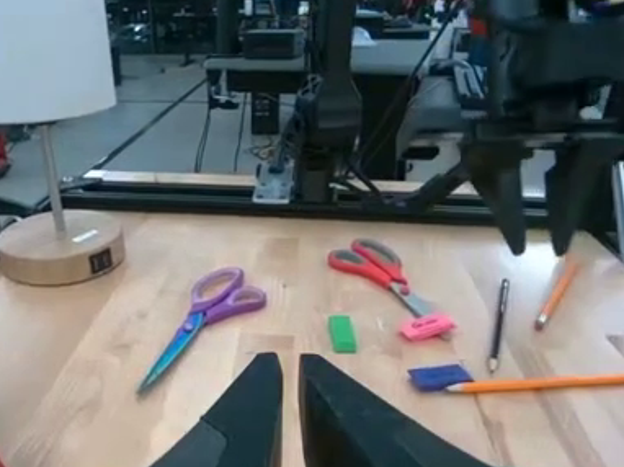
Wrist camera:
end effector tip to the purple-teal scissors distance = 413 millimetres
approach-axis distance from fingertips to the blue eraser near <432, 378> = 269 millimetres
the green eraser near <342, 330> sideways correction = right 78 millimetres
the pink eraser near <428, 325> approach depth from the fingertips = 339 millimetres
